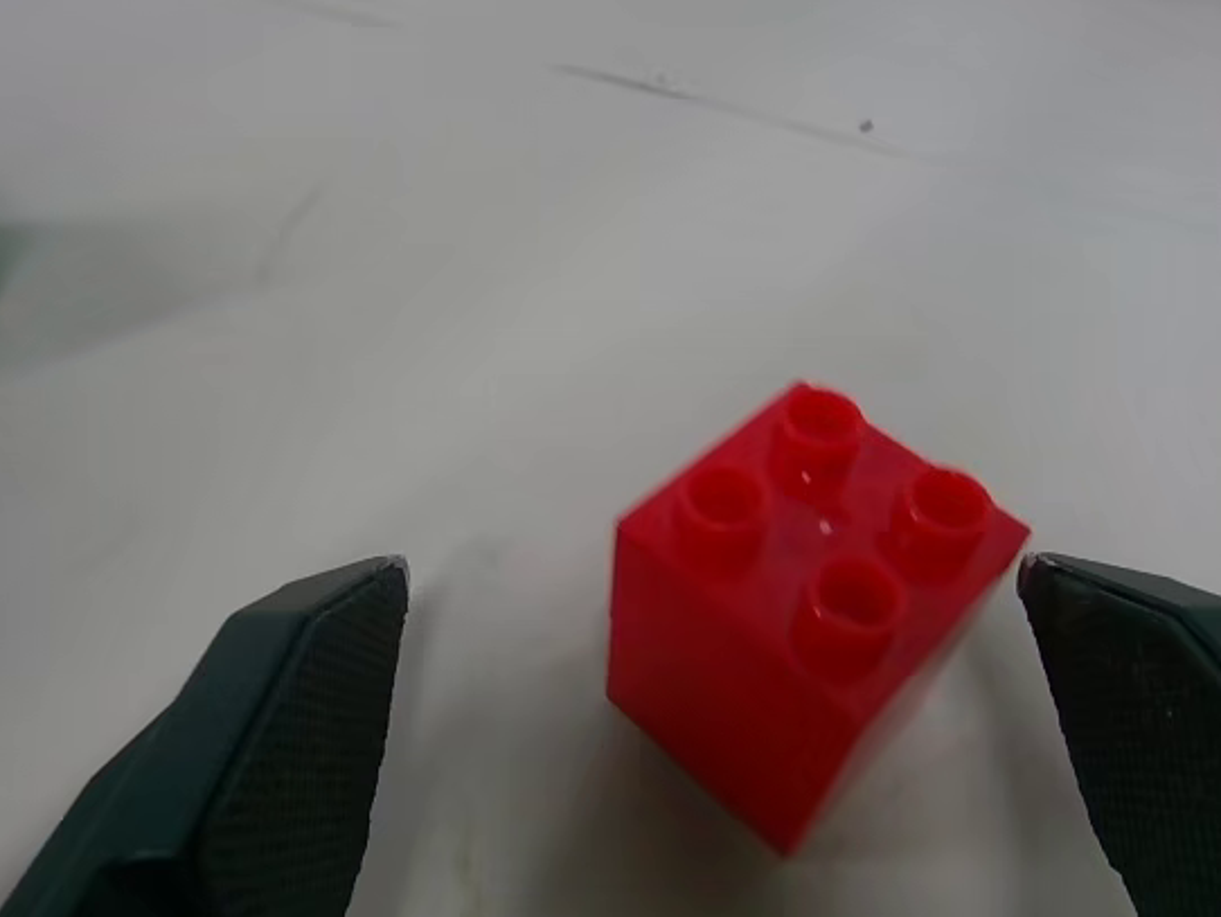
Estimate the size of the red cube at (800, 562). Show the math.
Actual span ≈ 4.3 cm
Endpoints: (662, 745), (893, 439)
Span in the image = √((893 - 662)² + (745 - 439)²) = 383 px
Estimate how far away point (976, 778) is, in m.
0.103
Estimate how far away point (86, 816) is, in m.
0.058
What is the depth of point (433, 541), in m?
0.121
